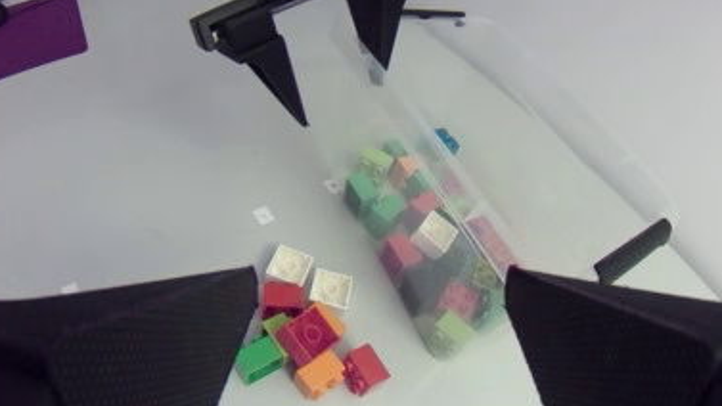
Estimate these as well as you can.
Find the depth of the point at (678, 69).
Answer: 17.6 in.
Of the point at (510, 127) and the point at (698, 228), which lies nearer to the camera?
Answer: The point at (510, 127).
distance from camera to the point at (370, 6)?
Answer: 11.1 in.
From the camera, how far is the point at (441, 339)?
Answer: 13.2 in.
Looking at this photo, what's the depth of the point at (236, 77)?
Answer: 21.2 in.
So how far away from us is the point at (320, 146) in this picture?
Answer: 19.4 in.
